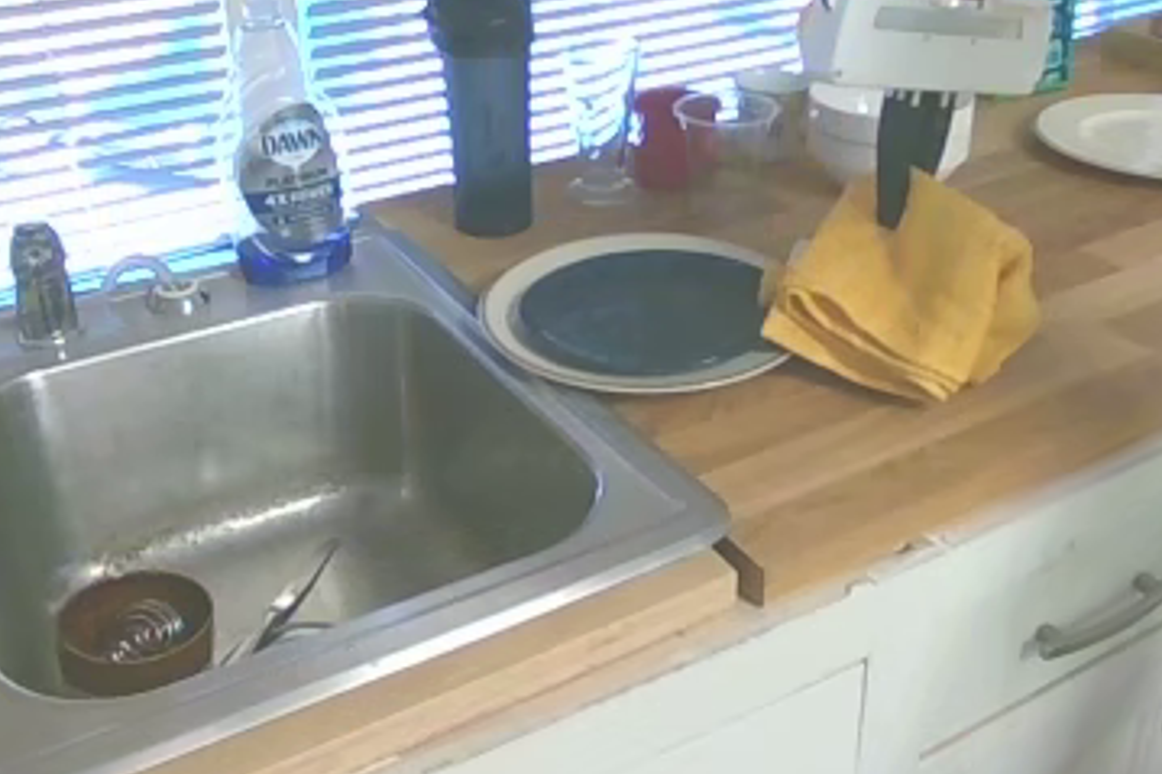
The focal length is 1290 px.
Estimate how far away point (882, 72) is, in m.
0.860
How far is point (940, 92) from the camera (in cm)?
90.0
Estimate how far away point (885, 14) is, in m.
0.852
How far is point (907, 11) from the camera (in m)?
0.860
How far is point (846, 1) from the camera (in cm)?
83.2
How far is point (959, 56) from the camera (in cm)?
89.0
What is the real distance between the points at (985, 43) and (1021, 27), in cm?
3.7
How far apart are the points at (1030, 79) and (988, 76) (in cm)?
4.2
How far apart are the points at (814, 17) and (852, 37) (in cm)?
3.1
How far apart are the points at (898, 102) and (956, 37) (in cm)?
5.9
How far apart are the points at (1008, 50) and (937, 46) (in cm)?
6.8
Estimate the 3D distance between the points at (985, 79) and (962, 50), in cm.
3.3
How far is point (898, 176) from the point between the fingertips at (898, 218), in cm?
3.7
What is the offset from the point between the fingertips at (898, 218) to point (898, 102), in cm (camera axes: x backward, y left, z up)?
4.0, 1.1, 7.9
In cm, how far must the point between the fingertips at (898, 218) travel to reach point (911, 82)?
10.5
